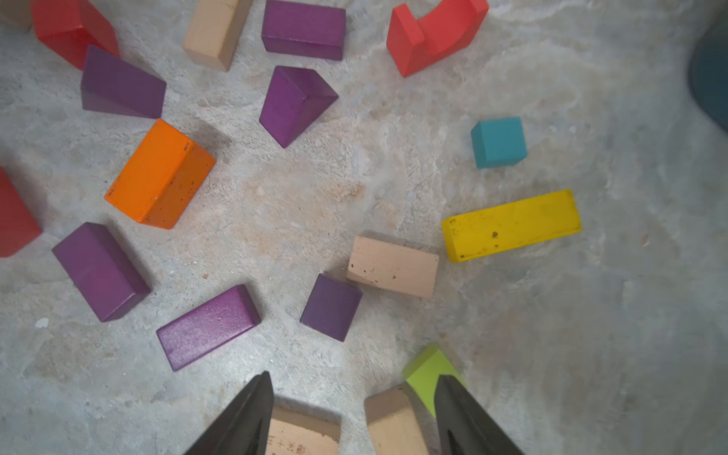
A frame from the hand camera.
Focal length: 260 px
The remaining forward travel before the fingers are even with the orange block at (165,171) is 9.6 cm.
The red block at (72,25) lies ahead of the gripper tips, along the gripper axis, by 14.1 cm.
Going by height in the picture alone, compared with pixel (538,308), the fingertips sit lower.
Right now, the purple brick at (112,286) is 17.8 cm from the gripper tips.
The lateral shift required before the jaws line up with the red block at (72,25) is 18.7 cm to the left.
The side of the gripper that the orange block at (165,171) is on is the left.
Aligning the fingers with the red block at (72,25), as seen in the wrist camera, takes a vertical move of 12.7 cm up.
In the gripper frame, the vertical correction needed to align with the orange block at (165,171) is 4.9 cm up.
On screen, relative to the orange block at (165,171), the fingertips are lower.
